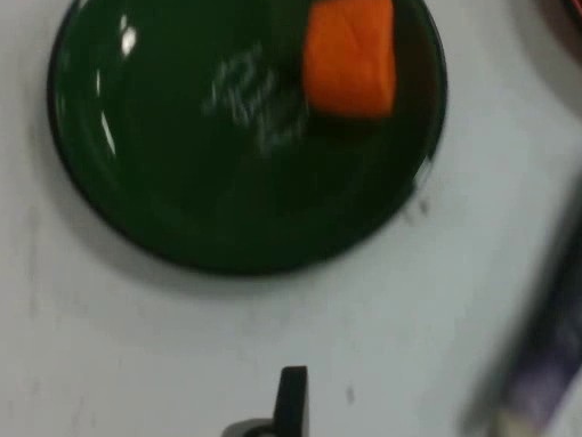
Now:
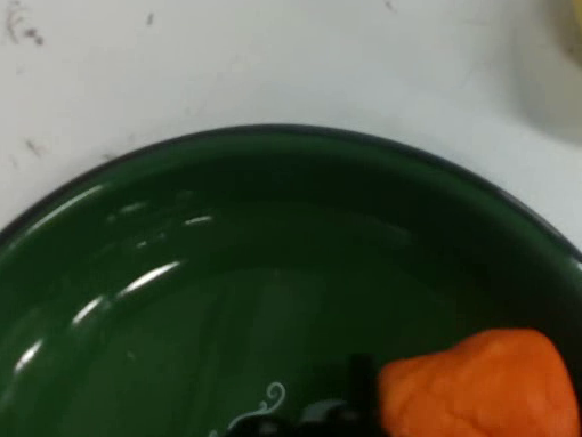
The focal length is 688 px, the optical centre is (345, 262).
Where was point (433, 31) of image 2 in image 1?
out of view
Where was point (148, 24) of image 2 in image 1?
out of view
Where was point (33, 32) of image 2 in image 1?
out of view
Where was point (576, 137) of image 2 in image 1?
out of view
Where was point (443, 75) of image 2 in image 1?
out of view
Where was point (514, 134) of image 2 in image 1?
out of view
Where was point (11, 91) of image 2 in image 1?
out of view
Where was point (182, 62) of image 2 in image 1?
out of view
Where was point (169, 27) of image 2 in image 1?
out of view
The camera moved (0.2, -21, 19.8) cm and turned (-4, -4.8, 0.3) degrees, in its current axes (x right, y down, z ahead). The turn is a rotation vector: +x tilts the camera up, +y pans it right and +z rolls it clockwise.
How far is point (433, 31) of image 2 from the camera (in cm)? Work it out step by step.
Match in image 1: out of view, so can't triangulate
Estimated depth: about 23.3 cm
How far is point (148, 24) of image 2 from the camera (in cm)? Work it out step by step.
Match in image 1: out of view, so can't triangulate
Estimated depth: about 23.7 cm
